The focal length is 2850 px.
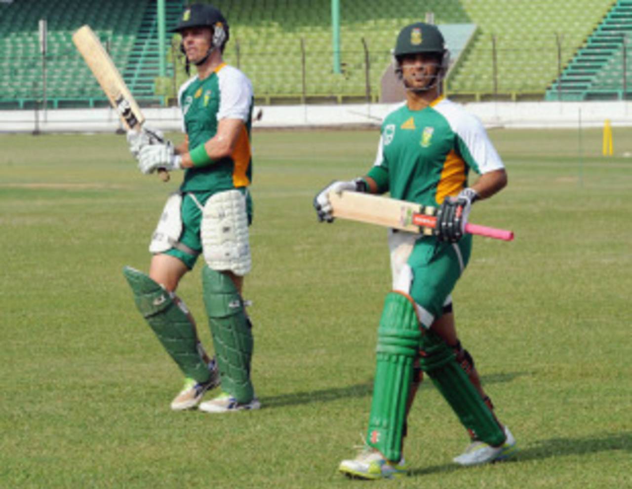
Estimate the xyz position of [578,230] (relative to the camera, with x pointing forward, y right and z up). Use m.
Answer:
(36.72, 3.39, 0.18)

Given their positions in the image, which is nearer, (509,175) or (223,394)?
(223,394)

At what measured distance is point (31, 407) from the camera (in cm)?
1664

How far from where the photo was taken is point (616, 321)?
22.8 m

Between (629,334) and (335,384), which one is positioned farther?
(629,334)

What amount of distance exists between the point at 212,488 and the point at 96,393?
16.3 ft

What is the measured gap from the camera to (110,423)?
618 inches

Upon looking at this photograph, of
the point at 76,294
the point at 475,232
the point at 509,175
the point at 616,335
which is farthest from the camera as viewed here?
the point at 509,175

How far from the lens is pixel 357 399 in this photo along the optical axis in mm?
16984

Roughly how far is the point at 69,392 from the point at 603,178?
37380mm

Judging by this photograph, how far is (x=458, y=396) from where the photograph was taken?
43.9 feet

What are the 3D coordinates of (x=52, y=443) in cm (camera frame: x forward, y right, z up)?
(1471, -136, -103)

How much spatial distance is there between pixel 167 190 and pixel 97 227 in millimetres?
13618

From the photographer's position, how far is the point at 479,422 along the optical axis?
1341 cm

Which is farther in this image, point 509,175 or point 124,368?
point 509,175

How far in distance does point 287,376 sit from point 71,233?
1936 centimetres

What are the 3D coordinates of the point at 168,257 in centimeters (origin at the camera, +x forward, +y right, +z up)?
(1687, -87, -8)

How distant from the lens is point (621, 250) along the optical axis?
106 ft

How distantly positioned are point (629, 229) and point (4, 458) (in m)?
23.5

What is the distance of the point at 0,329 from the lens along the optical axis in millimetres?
22719

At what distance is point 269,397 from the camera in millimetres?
17344

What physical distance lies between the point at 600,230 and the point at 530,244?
2.82m

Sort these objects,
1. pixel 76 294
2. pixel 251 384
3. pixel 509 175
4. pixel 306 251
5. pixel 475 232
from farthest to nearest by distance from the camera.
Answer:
pixel 509 175, pixel 306 251, pixel 76 294, pixel 251 384, pixel 475 232
